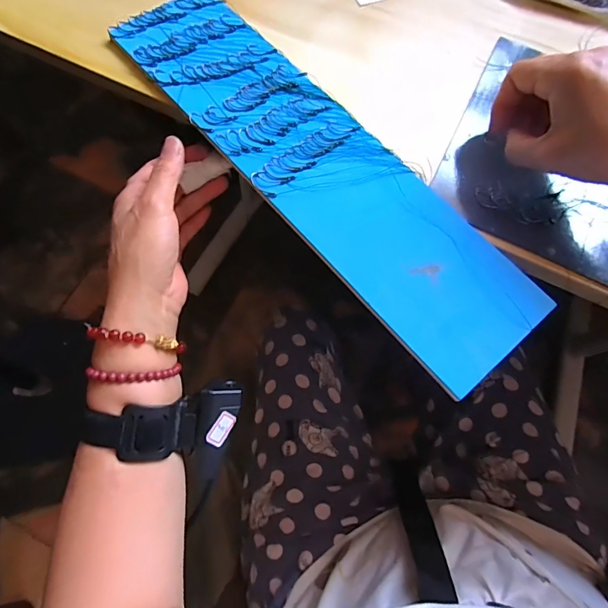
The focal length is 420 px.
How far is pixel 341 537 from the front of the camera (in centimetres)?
46.9

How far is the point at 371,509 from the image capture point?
1.647 ft

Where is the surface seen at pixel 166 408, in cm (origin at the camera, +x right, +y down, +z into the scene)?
(-9.3, 7.0, 28.4)

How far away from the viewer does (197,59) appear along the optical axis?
332 mm

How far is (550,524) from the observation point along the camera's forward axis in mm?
485

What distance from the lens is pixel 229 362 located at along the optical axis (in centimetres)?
109.5

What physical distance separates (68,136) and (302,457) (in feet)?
3.915

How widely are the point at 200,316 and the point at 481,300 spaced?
2.927 feet

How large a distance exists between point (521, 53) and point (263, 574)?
0.582m

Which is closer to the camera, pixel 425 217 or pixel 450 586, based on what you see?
pixel 425 217

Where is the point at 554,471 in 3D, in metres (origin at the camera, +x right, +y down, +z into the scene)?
(0.292, 0.195, 0.510)

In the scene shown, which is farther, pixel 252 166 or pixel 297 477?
pixel 297 477

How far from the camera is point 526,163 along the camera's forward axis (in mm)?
292

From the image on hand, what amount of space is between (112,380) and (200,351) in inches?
32.64

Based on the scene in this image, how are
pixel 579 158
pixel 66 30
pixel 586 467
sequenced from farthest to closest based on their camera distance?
pixel 586 467 > pixel 66 30 > pixel 579 158

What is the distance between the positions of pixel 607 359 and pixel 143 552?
126.2cm

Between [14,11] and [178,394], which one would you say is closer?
[178,394]

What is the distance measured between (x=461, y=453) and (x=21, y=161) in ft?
4.394

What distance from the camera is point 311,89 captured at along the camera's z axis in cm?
32.9

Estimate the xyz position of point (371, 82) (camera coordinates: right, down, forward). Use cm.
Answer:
(6.1, -20.1, 36.8)

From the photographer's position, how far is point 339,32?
0.374 meters

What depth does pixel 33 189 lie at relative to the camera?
1.168m

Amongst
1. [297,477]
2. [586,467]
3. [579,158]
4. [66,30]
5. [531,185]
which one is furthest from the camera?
[586,467]
